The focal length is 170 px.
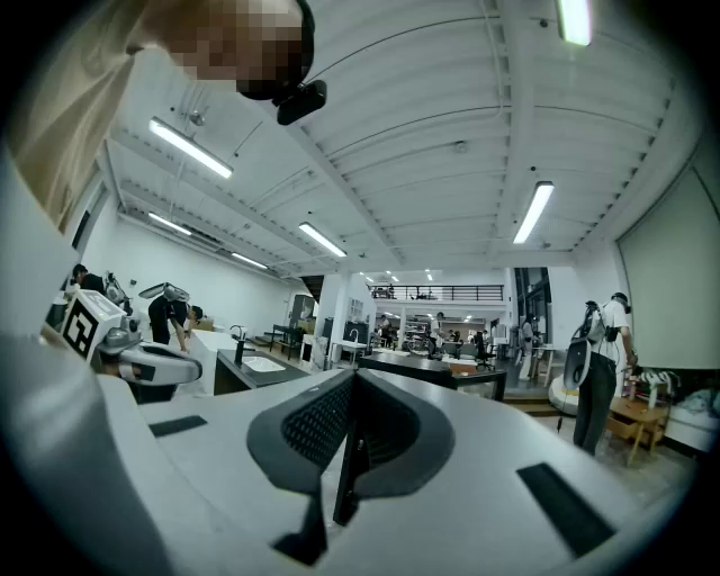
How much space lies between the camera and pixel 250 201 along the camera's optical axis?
98.51 inches

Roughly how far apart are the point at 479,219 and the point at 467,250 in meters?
0.989

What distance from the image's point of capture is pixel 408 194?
2024 mm

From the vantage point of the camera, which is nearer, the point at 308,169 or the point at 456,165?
the point at 456,165

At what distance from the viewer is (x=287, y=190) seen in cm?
221.7

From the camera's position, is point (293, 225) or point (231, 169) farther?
point (293, 225)

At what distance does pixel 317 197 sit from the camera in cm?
232.6

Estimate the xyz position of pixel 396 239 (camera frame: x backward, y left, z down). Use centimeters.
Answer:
(-316.5, -70.0, -89.0)

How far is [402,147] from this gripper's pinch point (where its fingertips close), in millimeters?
1982

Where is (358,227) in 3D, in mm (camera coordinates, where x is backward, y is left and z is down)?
(-2981, 37, -1042)

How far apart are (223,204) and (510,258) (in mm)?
5459

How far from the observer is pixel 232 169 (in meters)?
1.428

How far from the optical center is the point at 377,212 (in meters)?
2.496

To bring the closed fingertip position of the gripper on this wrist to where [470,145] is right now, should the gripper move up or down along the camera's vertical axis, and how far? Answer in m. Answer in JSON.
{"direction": "up", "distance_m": 1.400}

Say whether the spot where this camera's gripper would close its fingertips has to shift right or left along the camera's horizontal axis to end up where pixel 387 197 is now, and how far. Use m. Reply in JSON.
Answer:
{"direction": "right", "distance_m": 0.380}

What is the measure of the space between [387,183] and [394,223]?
85.6 centimetres

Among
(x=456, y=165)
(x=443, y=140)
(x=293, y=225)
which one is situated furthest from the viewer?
(x=293, y=225)

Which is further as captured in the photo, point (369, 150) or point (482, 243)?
point (482, 243)

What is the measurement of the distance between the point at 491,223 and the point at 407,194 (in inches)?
56.74

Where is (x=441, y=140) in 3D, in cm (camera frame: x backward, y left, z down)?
(-121.9, -77.0, -137.7)

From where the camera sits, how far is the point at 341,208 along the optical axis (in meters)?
2.523

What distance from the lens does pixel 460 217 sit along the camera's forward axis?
2.252m

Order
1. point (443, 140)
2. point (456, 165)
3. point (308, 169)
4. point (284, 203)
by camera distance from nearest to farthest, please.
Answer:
point (443, 140)
point (456, 165)
point (308, 169)
point (284, 203)

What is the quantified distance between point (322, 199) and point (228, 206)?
1704mm

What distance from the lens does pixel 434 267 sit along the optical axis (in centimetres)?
368.1

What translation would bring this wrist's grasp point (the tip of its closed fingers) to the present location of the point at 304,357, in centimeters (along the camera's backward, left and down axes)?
(-392.4, 143.1, 180.2)

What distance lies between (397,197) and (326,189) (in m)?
0.984
